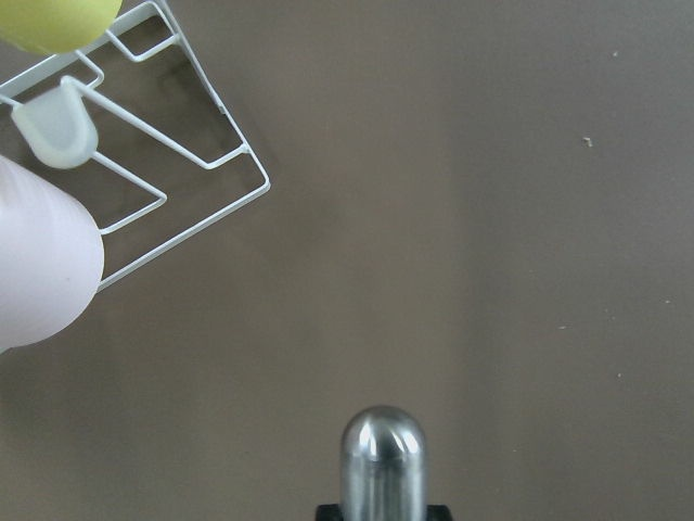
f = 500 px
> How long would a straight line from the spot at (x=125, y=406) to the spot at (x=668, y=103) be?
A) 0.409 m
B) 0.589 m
A
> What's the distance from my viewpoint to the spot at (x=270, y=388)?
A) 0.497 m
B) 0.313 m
B
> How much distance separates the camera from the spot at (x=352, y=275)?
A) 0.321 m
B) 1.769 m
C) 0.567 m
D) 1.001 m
A
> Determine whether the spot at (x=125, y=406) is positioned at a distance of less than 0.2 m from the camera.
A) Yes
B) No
B
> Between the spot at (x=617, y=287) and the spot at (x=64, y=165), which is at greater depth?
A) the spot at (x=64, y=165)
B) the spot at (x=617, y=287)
B
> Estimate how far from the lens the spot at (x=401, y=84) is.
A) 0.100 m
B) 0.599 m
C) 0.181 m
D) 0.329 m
D
